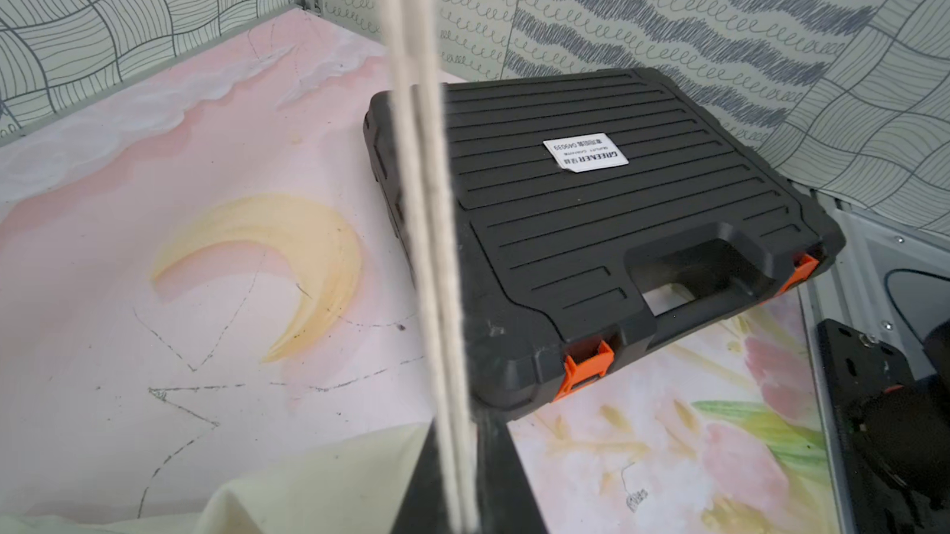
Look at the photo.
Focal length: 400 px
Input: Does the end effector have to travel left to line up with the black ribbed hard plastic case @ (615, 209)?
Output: no
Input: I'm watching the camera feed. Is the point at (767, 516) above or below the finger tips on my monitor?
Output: below
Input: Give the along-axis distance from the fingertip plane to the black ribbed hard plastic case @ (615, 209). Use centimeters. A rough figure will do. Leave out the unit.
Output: 22
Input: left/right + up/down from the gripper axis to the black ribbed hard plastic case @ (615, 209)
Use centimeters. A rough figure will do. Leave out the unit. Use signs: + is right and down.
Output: [12, 5]
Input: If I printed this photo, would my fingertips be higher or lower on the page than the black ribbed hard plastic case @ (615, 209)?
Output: lower
